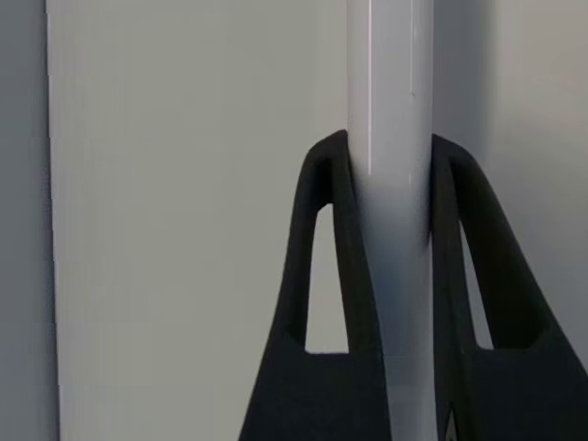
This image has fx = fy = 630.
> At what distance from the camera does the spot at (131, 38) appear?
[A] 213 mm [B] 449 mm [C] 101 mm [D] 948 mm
A
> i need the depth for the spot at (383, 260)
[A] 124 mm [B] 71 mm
A
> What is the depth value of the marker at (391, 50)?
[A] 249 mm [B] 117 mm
B
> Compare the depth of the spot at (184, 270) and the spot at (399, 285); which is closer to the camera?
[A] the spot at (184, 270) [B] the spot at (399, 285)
B
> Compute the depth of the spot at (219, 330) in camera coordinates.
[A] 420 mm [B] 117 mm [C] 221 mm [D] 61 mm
C
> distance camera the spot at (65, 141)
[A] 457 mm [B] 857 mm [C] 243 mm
C
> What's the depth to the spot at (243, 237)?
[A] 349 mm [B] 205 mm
B
